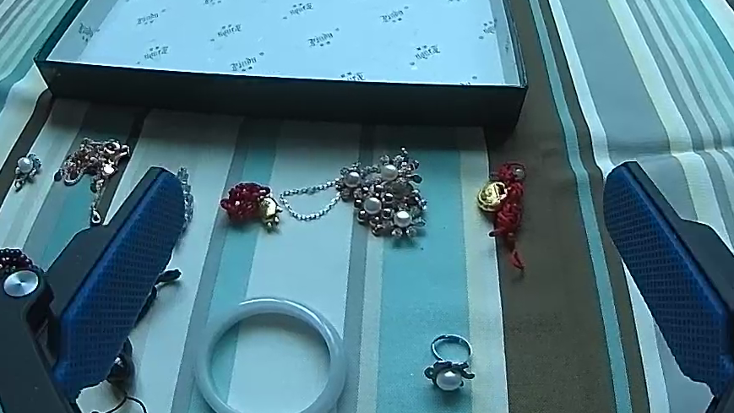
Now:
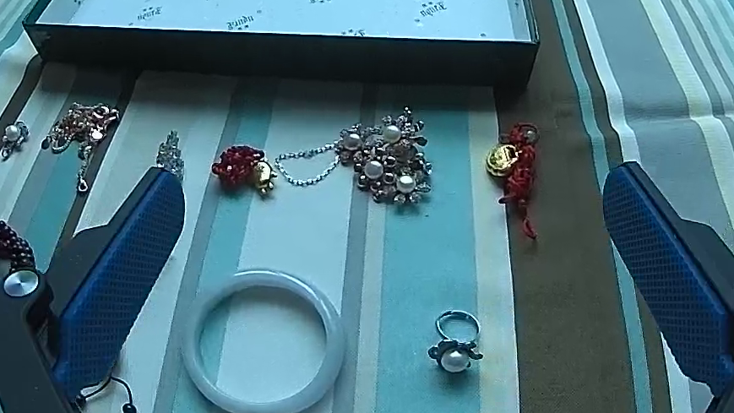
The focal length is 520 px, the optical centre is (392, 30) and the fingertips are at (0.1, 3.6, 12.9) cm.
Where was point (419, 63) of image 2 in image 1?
[413, 106]
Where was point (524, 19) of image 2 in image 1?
[513, 63]
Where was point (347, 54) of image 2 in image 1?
[346, 97]
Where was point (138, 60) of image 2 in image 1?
[145, 99]
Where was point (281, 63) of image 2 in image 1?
[283, 105]
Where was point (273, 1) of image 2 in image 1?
[274, 43]
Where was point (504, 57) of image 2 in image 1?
[494, 99]
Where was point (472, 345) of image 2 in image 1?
[465, 366]
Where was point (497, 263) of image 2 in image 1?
[488, 292]
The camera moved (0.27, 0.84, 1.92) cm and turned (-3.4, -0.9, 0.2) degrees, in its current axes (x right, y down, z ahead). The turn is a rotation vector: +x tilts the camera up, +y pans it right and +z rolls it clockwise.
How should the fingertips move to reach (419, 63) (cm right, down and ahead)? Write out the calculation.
Same point in image 1: (413, 106)
Lens distortion: small
Corrected for the turn = (413, 106) rotated by (3.4, 0.9, -0.2) degrees = (421, 75)
Shift in y = 75 − 63 = 12 px
Pixels from centre = 75 − 30 = 45 px
Depth = (focal length × move down − pixels from centre × move ahead) / shift = (520 × 0.84 − 45 × 1.92) / 12 = (436.8 − 86.4) / 12 = 350.4 / 12 = 29.2 cm
Right of the camera = (x − centre x) × depth / focal length = (419 − 392) × 29.2 / 520 = 1.5 cm
Down from the camera = (y − centre y) × depth / focal length = (63 − 30) × 29.2 / 520 = 1.9 cm
From the fingertips = (right, down, depth) − fingertips = (1.5, 1.9, 29.2) − (0.1, 3.6, 12.9) = (1.4, -1.7, 16.3) cm
Between the fingers? no
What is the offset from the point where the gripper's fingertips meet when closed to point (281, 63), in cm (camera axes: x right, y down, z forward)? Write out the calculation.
Same point in image 1: (283, 105)
Lens distortion: small
Corrected for the turn = (283, 105) rotated by (3.4, 0.9, -0.2) degrees = (292, 74)
Shift in x = 292 − 281 = 11 px
Pixels from centre = 292 − 392 = -100 px
Depth = (focal length × move right − pixels from centre × move ahead) / shift = (520 × 0.27 − (-100) × 1.92) / 11 = (140.4 − (-192)) / 11 = 332.4 / 11 = 30.2 cm
Right of the camera ≈ -6.6 cm
Down from the camera ≈ 2.0 cm
From the fingertips = (right, down, depth) − fingertips = (-6.6, 2.0, 30.2) − (0.1, 3.6, 12.9) = (-6.7, -1.6, 17.3) cm
Between the fingers? no
